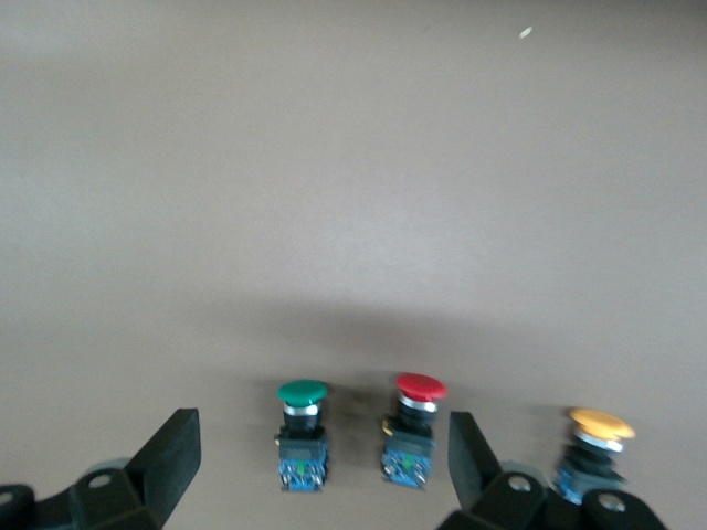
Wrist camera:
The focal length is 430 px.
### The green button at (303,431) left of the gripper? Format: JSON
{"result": true}

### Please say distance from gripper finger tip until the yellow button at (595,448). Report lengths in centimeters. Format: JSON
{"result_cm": 25.3}

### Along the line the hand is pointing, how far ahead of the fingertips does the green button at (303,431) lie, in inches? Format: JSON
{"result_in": 6.1}

